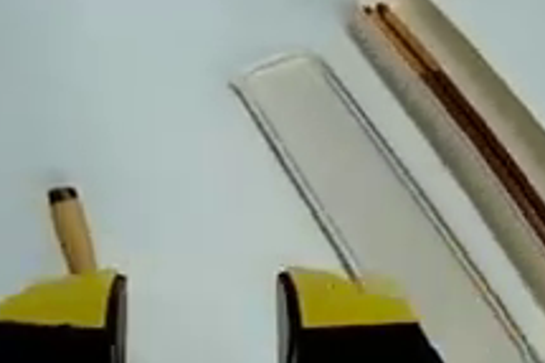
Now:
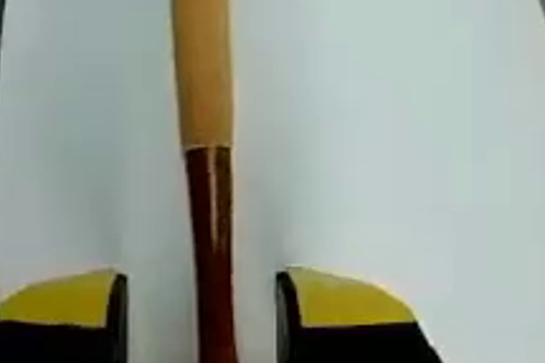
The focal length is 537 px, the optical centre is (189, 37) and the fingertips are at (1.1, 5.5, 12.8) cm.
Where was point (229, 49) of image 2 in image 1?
[84, 233]
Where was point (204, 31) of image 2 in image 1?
[67, 227]
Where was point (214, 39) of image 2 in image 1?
[74, 229]
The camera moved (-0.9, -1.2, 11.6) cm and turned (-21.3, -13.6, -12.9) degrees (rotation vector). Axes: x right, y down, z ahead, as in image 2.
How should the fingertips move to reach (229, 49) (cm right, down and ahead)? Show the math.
Match in image 1: (84, 233)
Lens distortion: too large to triangulate
Depth by eye ~ 14.3 cm
Right of the camera = (x - centre x) * depth / focal length = (229 - 189) * 14.3 / 537 = 1.1 cm
Down from the camera = (y - centre y) * depth / focal length = (49 - 37) * 14.3 / 537 = 0.3 cm
Offset = (right, down, depth) - fingertips = (1.1, 0.3, 14.3) - (1.1, 5.5, 12.8) = (0.0, -5.2, 1.5) cm
Between the fingers? no
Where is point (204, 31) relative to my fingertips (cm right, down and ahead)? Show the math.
Match in image 1: (67, 227)
Lens distortion: too large to triangulate
Depth by eye ~ 14.1 cm
Right of the camera = (x - centre x) * depth / focal length = (204 - 189) * 14.1 / 537 = 0.4 cm
Down from the camera = (y - centre y) * depth / focal length = (31 - 37) * 14.1 / 537 = -0.2 cm
Offset = (right, down, depth) - fingertips = (0.4, -0.2, 14.1) - (1.1, 5.5, 12.8) = (-0.7, -5.7, 1.3) cm
Between the fingers? no
